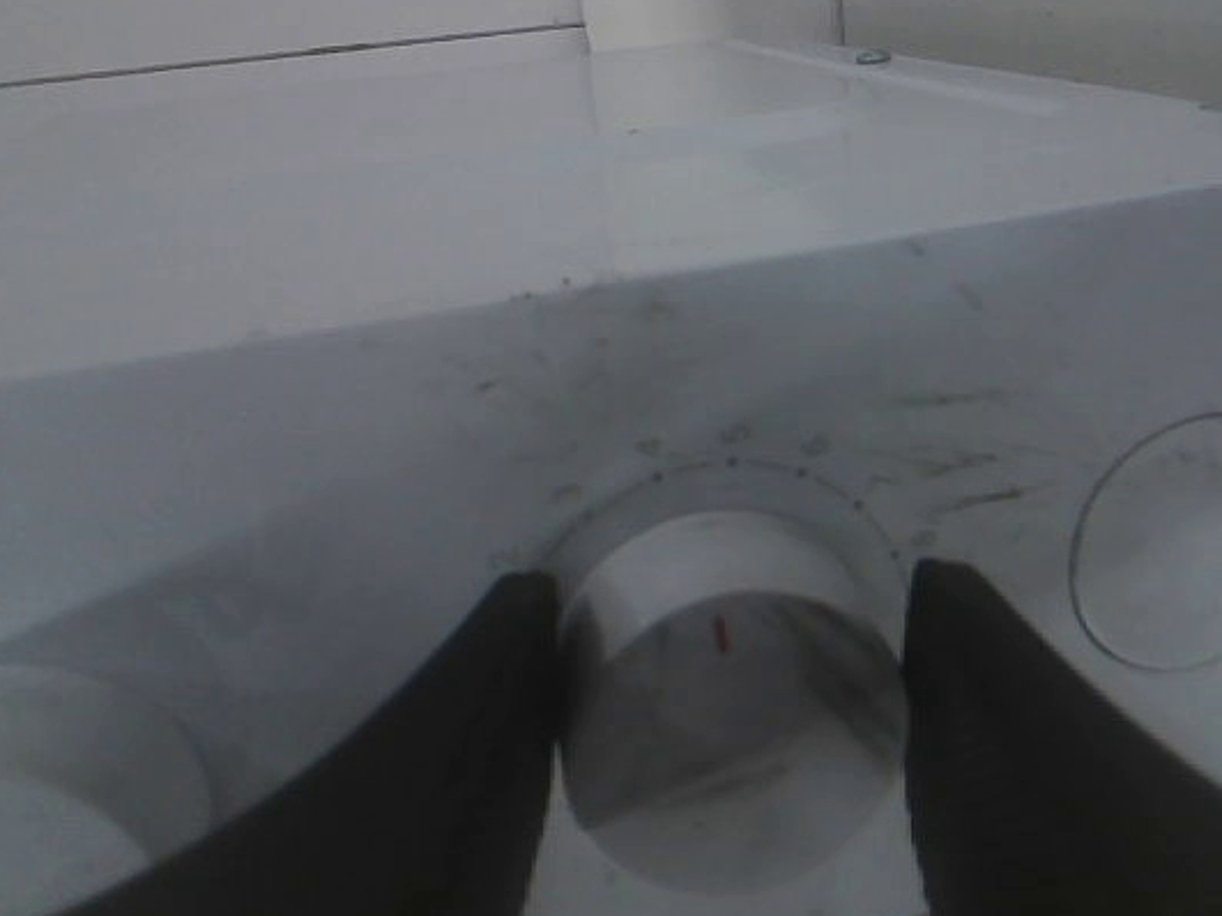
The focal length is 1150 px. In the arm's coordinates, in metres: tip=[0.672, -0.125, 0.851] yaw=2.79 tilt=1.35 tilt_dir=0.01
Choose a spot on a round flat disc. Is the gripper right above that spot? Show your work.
Round flat disc: pixel (1197, 546)
Spot straight below the gripper: (726, 648)
Offset right in the picture ≈ -0.008 m (as if seen from straight overhead; perspective puts the point's pixel right of the landing spot)
Offset up in the picture ≈ -0.010 m (as if seen from straight overhead; perspective puts the point's pixel above the landing spot)
Picture right, in the arm's axes = (cos(yaw), sin(yaw)) = (cos(2.79), sin(2.79)) = (-0.939, 0.344)
Picture up, in the arm's axes = (-sin(yaw), cos(yaw)) = (-0.344, -0.939)
Move = offset right * picture right + offset up * picture up = -0.008 * (-0.939, 0.344) + (-0.010) * (-0.344, -0.939) = (0.011, 0.007) m
Goal = tip + move = (0.672, -0.125) + (0.011, 0.007) = (0.683, -0.118) m
Distance to move = sqrt(0.011^2 + 0.007^2) = 0.013 m
Lined up (within 0.02 m)? 0.013 < 0.02, so yes
